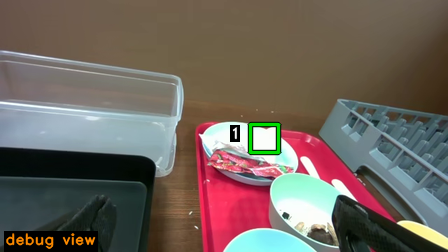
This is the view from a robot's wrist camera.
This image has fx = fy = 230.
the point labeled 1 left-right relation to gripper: right
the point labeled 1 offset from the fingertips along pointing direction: 35 centimeters
